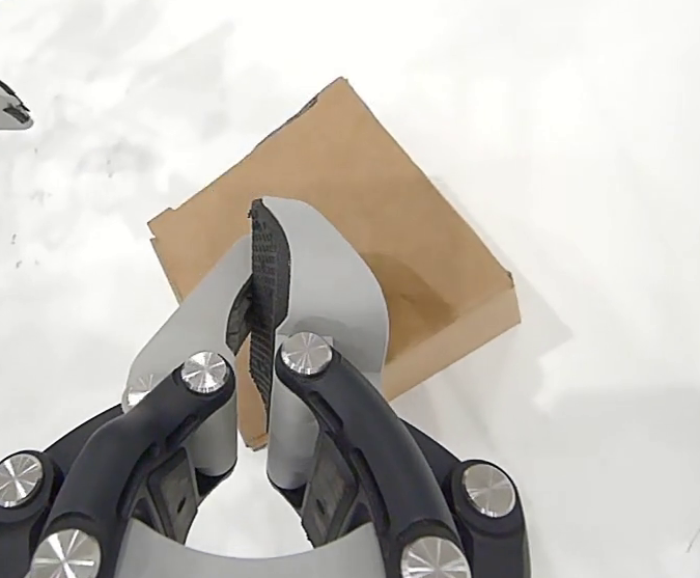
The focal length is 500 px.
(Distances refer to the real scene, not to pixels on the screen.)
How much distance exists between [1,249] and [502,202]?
1.046 feet

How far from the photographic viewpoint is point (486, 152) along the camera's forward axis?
0.692 feet

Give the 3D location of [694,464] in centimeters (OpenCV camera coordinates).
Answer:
(10.7, 5.5, 17.4)

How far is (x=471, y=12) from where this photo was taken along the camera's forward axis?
22.3 cm

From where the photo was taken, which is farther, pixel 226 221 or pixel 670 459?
pixel 670 459

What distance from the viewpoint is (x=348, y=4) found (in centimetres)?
24.6

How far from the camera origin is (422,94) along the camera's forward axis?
8.85 inches

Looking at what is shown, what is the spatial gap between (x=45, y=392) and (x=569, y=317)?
10.75 inches

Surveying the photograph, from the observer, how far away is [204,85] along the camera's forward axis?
0.271 m

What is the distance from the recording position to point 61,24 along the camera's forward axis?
33.1 cm

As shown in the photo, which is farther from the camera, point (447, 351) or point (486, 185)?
point (486, 185)

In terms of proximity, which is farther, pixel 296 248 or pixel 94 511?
pixel 296 248

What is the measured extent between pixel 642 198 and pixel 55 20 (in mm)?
406

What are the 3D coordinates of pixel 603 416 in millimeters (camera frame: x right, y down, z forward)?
(83, 43, 184)

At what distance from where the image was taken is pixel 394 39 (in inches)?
9.22

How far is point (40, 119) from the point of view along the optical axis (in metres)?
0.321

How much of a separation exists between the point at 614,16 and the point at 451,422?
176mm
